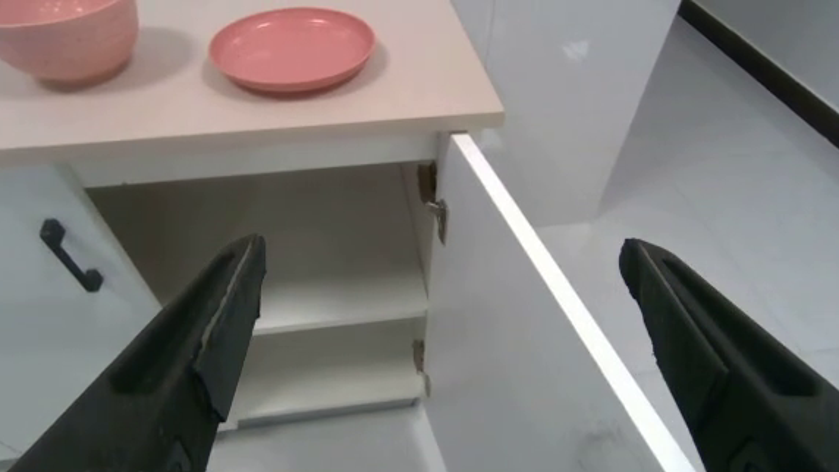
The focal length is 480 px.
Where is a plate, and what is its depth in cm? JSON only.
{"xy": [292, 47], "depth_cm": 52.9}
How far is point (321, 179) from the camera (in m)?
0.933
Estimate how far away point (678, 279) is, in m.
0.103
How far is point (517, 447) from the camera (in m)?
0.498
